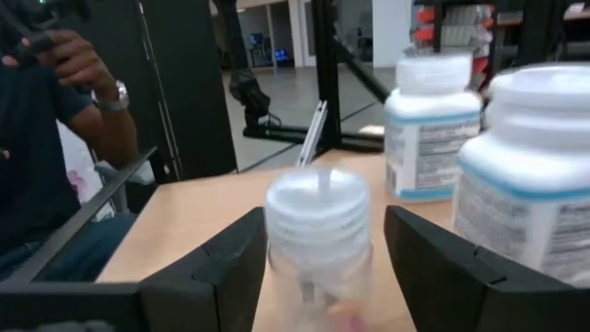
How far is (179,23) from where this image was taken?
207.7 cm

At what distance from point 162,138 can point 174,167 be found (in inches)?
9.26

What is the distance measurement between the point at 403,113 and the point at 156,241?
158mm

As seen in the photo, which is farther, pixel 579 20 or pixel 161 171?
pixel 579 20

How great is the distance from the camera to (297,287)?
9.6 cm

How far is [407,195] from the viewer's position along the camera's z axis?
0.188m

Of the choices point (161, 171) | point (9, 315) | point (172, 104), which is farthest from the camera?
point (172, 104)

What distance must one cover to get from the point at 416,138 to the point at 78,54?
547 millimetres

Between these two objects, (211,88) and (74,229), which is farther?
(211,88)

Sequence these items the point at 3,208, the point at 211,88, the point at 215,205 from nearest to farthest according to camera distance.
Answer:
1. the point at 215,205
2. the point at 3,208
3. the point at 211,88

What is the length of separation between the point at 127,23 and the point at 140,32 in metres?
0.085

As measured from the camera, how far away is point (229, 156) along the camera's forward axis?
262.3cm

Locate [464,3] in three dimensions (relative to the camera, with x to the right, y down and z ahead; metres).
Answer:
(1.221, -1.169, 2.226)

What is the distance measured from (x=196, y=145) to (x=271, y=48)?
3755mm

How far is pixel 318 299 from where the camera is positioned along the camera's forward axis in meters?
0.096

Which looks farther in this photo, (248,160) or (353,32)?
(353,32)

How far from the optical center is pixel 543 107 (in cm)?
8.7

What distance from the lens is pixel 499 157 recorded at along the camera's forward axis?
3.88 inches

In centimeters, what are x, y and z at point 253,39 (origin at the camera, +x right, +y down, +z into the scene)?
(-74.1, -227.0, 560.0)

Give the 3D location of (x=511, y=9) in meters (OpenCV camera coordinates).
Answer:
(2.116, -1.531, 3.022)

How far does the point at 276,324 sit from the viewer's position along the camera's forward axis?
0.386 ft

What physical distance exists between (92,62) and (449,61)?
0.554 metres

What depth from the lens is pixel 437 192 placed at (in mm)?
185
